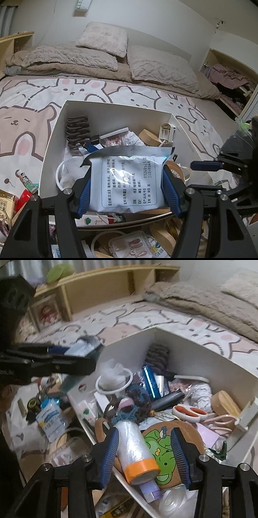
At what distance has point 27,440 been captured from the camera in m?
0.281

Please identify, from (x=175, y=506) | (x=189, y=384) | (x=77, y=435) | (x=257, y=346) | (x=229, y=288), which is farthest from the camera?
(x=229, y=288)

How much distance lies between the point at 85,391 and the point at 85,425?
154 mm

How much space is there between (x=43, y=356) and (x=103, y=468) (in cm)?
10.2

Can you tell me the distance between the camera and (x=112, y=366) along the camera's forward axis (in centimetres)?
27.4

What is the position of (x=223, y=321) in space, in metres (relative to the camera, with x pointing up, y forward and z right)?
(0.359, 0.558, 0.473)

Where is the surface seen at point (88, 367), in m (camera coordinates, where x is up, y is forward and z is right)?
(0.021, 0.136, -0.040)

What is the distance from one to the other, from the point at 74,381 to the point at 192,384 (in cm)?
23.7

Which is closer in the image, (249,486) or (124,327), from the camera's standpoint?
(249,486)

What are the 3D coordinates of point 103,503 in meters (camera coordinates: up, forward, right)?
(-0.182, 0.174, -0.048)

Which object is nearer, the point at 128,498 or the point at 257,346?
the point at 128,498

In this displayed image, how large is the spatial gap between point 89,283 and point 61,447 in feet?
3.620

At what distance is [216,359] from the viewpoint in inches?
9.22

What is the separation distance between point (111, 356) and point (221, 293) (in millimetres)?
808

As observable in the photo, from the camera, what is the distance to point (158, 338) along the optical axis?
0.344 metres

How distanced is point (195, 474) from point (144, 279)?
4.170ft

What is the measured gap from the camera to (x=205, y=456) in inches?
2.73

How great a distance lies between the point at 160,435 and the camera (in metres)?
0.190

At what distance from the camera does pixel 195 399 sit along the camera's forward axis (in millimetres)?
257

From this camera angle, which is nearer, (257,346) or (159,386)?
(159,386)

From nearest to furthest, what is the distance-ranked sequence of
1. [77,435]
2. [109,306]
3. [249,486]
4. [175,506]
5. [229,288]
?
[249,486], [175,506], [77,435], [229,288], [109,306]

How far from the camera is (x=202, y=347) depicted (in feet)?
0.828

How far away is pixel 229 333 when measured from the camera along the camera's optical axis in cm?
50.0
